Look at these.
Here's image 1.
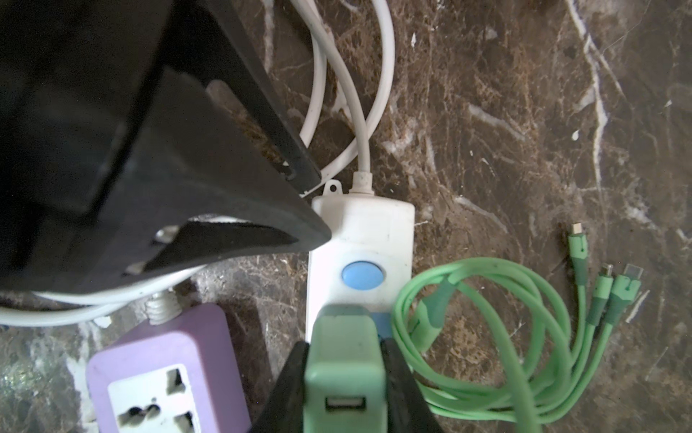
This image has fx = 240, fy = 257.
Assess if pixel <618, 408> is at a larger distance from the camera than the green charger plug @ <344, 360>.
Yes.

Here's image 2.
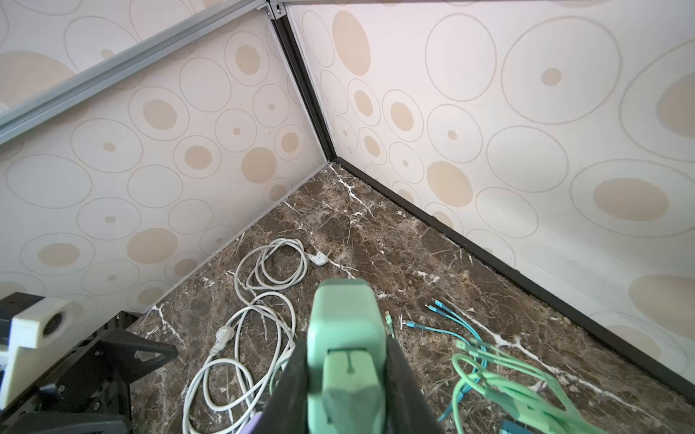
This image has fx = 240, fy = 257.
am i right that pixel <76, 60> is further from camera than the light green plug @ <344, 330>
Yes.

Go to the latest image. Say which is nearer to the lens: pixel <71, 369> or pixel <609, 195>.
pixel <71, 369>

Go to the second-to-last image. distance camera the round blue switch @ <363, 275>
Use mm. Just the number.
115

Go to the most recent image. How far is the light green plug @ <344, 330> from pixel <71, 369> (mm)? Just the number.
345

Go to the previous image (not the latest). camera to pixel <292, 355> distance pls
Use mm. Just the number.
81

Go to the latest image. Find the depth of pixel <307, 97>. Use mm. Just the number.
682

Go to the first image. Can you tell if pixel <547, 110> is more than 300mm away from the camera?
No.

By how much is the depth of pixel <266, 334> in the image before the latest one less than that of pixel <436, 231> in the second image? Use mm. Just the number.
405

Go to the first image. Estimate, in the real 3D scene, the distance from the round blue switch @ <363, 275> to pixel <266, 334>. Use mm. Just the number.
73

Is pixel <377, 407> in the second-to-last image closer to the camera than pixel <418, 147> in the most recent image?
Yes.

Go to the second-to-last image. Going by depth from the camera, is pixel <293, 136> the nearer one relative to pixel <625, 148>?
Yes.

